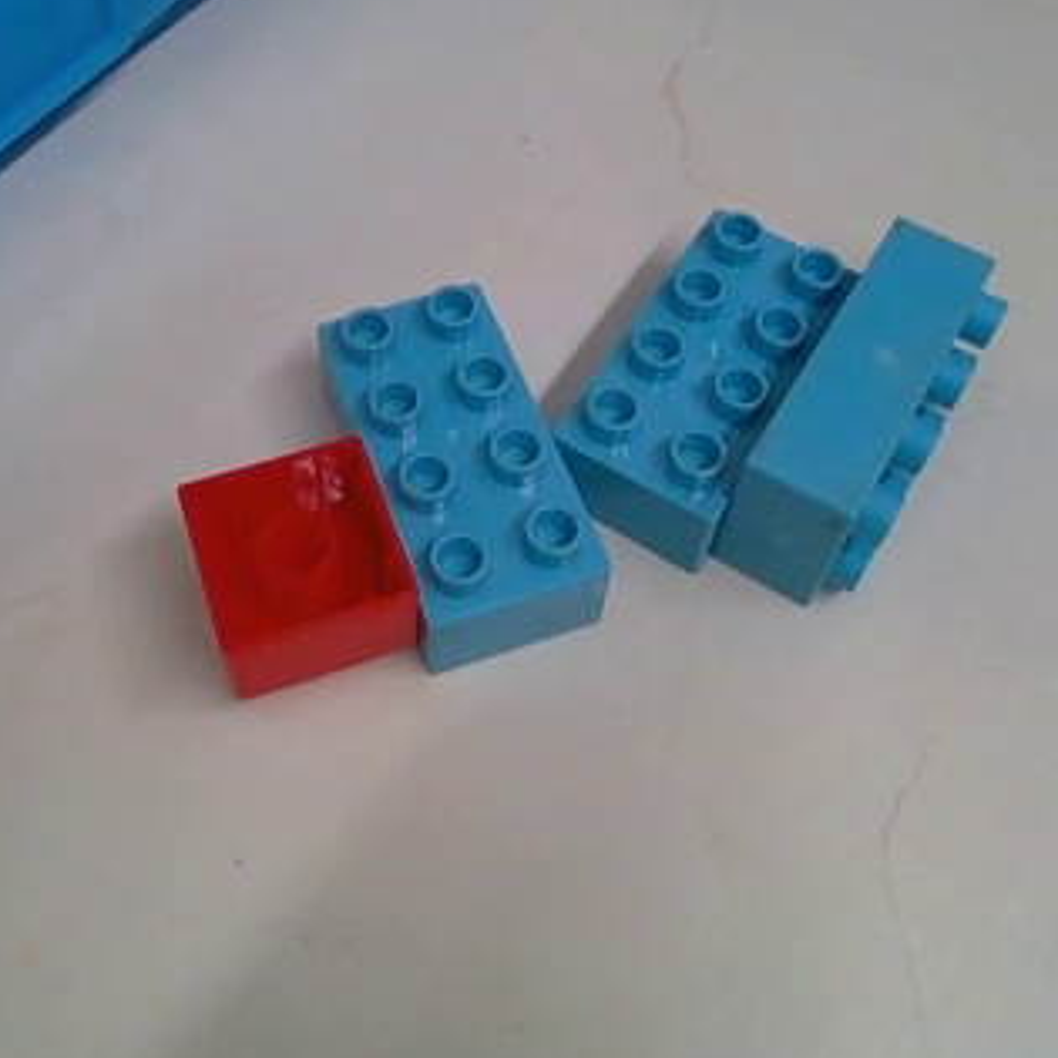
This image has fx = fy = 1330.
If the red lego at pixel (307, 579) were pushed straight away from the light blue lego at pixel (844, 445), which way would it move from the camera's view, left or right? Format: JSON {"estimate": "left"}
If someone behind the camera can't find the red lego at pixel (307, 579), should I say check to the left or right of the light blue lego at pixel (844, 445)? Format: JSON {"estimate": "left"}
